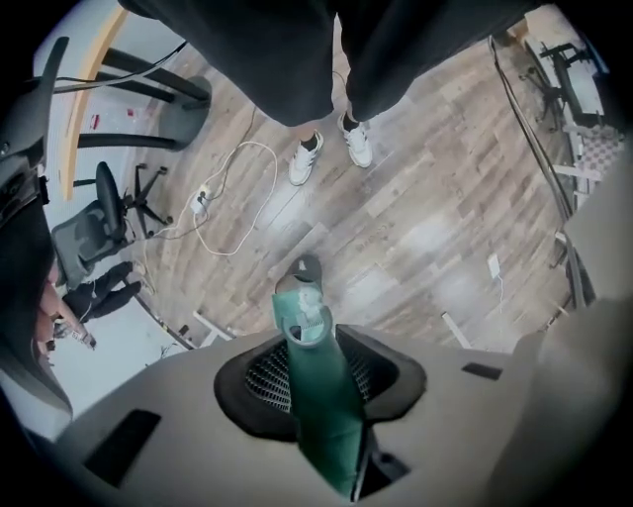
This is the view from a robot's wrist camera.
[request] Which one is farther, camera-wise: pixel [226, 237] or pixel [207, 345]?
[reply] pixel [207, 345]
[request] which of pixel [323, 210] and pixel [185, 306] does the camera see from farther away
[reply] pixel [185, 306]
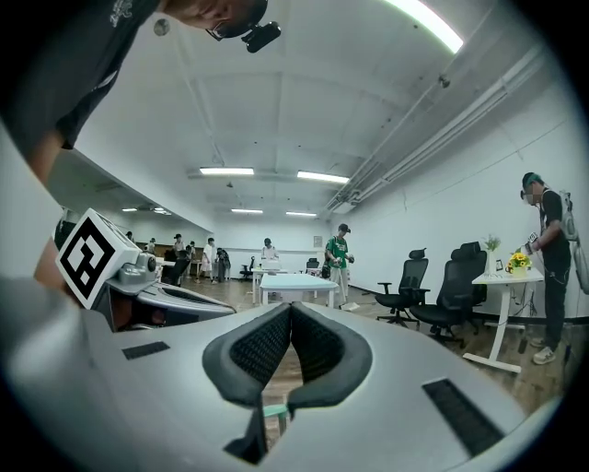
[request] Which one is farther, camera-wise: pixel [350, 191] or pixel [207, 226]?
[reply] pixel [207, 226]
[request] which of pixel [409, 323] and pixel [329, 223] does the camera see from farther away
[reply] pixel [329, 223]
